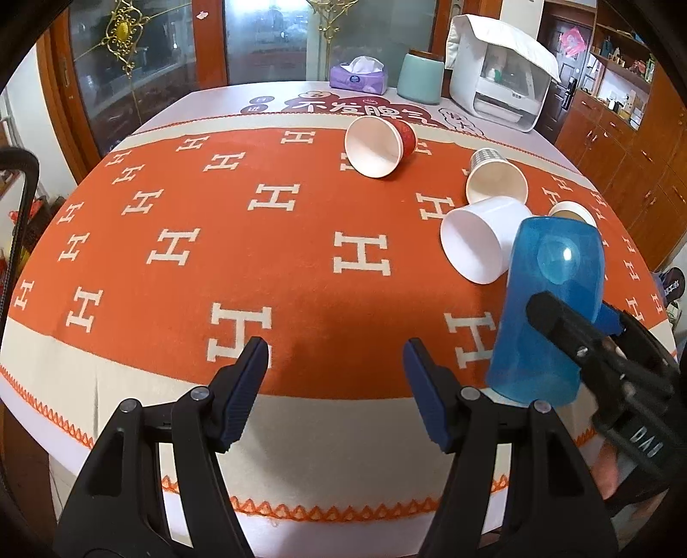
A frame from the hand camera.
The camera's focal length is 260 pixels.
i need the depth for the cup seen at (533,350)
113 millimetres.
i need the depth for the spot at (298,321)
183 millimetres.
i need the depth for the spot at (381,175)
288 millimetres.
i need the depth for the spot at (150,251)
211 millimetres.
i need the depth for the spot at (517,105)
484 millimetres.
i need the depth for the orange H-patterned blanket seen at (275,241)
228 millimetres.
